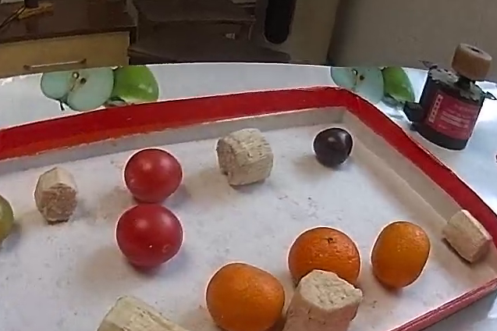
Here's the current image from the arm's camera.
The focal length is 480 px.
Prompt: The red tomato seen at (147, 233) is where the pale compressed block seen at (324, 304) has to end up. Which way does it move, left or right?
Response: Left

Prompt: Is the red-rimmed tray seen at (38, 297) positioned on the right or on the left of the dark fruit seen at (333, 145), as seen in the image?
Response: Left

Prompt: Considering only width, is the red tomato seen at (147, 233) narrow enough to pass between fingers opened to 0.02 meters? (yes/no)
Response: No

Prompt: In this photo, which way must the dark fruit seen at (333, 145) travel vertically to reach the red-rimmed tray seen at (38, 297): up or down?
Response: Down

